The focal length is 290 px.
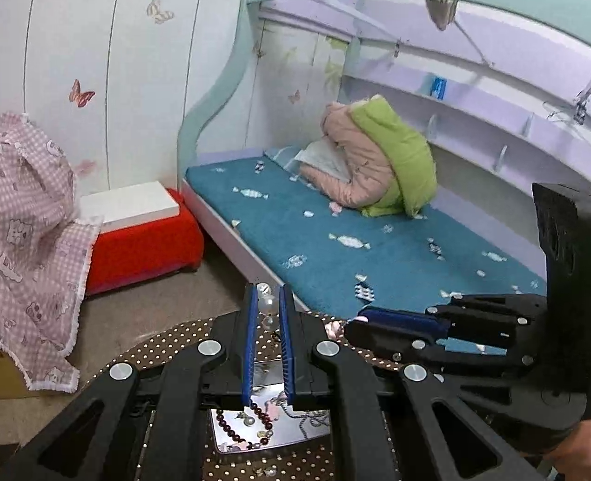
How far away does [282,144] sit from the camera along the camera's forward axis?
5.728 feet

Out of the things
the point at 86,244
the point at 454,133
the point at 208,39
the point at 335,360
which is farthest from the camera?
the point at 454,133

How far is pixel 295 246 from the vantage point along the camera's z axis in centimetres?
103.3

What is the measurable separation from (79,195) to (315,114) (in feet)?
4.948

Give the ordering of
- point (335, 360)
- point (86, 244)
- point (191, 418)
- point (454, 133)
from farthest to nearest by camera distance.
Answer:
point (454, 133) > point (86, 244) > point (335, 360) > point (191, 418)

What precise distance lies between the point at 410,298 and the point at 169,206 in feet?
3.354

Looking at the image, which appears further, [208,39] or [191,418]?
[208,39]

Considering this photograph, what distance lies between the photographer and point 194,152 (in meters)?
1.361

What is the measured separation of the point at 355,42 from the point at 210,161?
1.294m

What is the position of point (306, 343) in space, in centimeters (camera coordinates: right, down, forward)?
(0.4, 3.3, 8.8)

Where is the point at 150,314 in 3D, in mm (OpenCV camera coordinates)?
(-627, 336, 1108)

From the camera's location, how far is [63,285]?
750 mm

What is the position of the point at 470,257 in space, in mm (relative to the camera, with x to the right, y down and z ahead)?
(857, 93, 1208)

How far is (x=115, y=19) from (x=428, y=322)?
1.384 meters

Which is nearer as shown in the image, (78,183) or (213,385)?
(213,385)

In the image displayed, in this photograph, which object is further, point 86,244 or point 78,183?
point 78,183

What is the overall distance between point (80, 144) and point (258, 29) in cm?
105.9

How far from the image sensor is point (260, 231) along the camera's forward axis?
106.4 centimetres

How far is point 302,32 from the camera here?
1351 millimetres

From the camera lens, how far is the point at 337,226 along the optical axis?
120.2cm

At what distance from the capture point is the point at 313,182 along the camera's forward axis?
4.780 feet

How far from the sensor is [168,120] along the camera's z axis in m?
1.191

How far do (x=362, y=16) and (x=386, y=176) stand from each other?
0.823 meters
